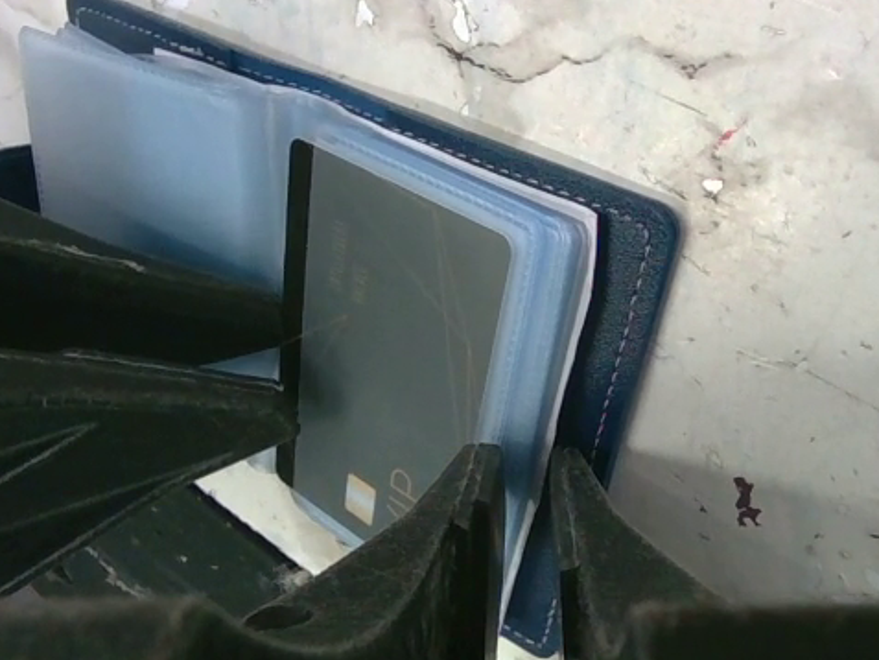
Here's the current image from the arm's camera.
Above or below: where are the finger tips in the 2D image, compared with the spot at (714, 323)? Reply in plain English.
The finger tips appear below the spot at (714, 323) in the 2D image.
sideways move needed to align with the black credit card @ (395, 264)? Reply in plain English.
To be in line with the black credit card @ (395, 264), the fingertips should slide 1.0 inches to the left.
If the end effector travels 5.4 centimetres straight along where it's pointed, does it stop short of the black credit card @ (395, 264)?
no
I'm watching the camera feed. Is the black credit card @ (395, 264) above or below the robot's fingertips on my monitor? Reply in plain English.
In the photo, the black credit card @ (395, 264) is above the robot's fingertips.
